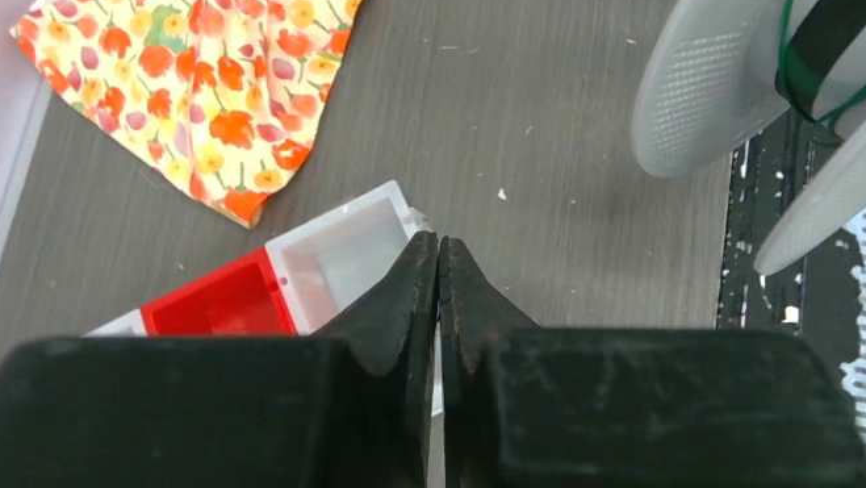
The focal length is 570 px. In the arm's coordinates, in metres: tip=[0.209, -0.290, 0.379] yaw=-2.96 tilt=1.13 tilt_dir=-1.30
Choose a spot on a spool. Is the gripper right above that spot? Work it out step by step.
Spool: at (729, 41)
Going straight down, the gripper lands at: (521, 295)
Offset right in the picture ≈ 0.097 m
Offset up in the picture ≈ 0.079 m
Picture right, in the arm's axes = (cos(yaw), sin(yaw)) = (cos(-2.96), sin(-2.96)) = (-0.984, -0.181)
Picture up, in the arm's axes = (-sin(yaw), cos(yaw)) = (0.181, -0.984)
Move = offset right × picture right + offset up × picture up = 0.097 × (-0.984, -0.181) + 0.079 × (0.181, -0.984) = (-0.081, -0.095) m
Target = tip + move = (0.209, -0.290) + (-0.081, -0.095) = (0.128, -0.385) m
Length of the move = √((-0.081)² + (-0.095)²) = 0.125 m
Lined up (within 0.02 m)? 0.125 ≥ 0.02, so no
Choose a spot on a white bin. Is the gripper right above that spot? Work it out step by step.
White bin: at (343, 258)
Going straight down, the gripper lands at: (521, 295)
Offset right in the picture ≈ -0.163 m
Offset up in the picture ≈ 0.035 m
Picture right, in the arm's axes = (cos(yaw), sin(yaw)) = (cos(-2.96), sin(-2.96)) = (-0.984, -0.181)
Picture up, in the arm's axes = (-sin(yaw), cos(yaw)) = (0.181, -0.984)
Move = offset right × picture right + offset up × picture up = -0.163 × (-0.984, -0.181) + 0.035 × (0.181, -0.984) = (0.167, -0.005) m
Target = tip + move = (0.209, -0.290) + (0.167, -0.005) = (0.376, -0.295) m
Length of the move = √(0.167² + (-0.005)²) = 0.167 m
Lined up (within 0.02 m)? 0.167 ≥ 0.02, so no
